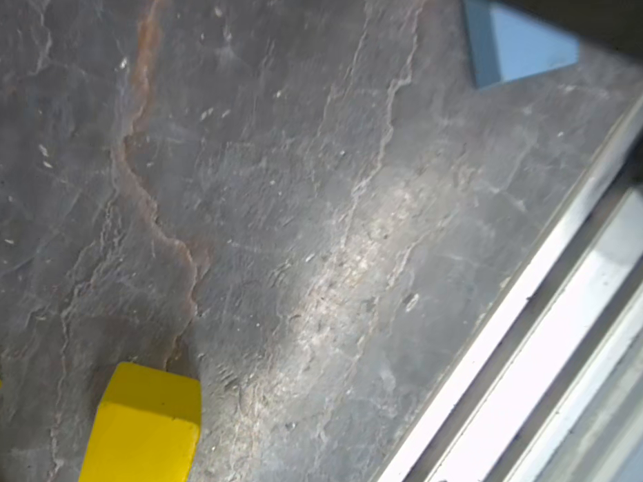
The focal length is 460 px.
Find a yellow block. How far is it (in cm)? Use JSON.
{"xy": [146, 420], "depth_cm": 13.0}
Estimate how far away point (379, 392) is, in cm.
17.2
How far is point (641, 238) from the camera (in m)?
0.18
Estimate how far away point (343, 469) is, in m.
0.17
